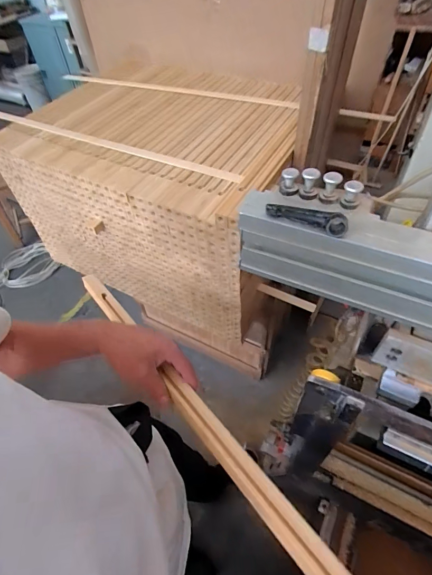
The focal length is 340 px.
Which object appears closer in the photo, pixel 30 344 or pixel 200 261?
pixel 30 344

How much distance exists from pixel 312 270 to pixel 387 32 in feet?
2.709

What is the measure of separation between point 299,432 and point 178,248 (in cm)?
49.6

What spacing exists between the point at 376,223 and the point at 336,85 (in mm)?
617

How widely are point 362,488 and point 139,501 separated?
70.3 centimetres

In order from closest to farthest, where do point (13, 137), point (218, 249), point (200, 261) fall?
1. point (218, 249)
2. point (200, 261)
3. point (13, 137)

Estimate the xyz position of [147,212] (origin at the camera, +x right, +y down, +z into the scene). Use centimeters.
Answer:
(-15.0, -16.2, 72.9)

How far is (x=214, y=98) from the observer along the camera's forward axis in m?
1.046

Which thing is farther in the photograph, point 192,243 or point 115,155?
point 115,155

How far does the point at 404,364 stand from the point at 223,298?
445mm

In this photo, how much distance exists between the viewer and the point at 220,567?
1.159 m

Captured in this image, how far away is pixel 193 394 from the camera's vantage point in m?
0.431

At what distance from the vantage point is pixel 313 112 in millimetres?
654

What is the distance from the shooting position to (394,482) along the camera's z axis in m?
0.826

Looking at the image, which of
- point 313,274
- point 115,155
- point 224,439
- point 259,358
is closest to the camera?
point 224,439

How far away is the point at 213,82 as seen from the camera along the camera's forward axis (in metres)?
1.163

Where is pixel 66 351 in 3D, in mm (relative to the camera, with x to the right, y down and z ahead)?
(-194, 83, 431)

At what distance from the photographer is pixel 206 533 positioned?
123.4 centimetres

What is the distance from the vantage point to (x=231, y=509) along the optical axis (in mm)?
1259

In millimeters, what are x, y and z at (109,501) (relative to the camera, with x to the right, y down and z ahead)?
(-96, 191, 296)

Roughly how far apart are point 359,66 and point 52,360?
95.7 cm

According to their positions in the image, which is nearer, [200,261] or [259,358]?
[200,261]

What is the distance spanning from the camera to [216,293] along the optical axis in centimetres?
82.9
